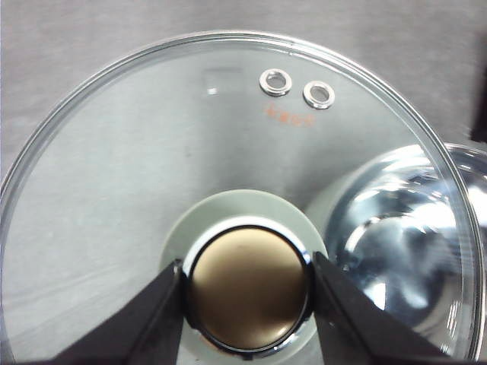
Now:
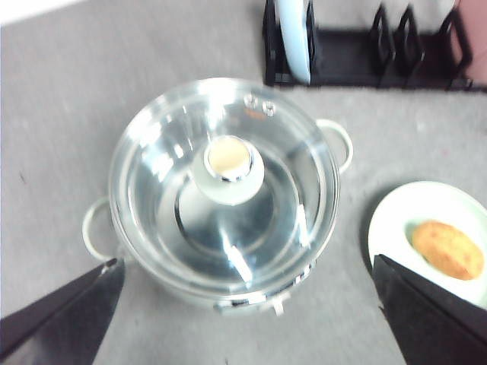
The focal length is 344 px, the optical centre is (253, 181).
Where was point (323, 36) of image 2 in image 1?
out of view
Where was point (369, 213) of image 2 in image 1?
out of view
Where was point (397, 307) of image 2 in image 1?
on the gripper
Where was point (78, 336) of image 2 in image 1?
on the gripper
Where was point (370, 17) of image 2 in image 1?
out of view
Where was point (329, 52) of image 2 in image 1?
out of view
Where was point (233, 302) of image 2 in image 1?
out of view
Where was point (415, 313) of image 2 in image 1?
on the gripper
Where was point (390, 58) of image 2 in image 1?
out of view
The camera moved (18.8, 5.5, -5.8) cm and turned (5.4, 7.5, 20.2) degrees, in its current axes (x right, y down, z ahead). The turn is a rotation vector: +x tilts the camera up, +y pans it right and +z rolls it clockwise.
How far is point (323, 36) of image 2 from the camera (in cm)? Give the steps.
Same point in image 1: out of view, so can't triangulate
Depth by eye ≈ 61.9 cm
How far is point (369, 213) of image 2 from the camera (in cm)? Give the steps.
Same point in image 1: out of view, so can't triangulate
Depth by eye ≈ 52.2 cm
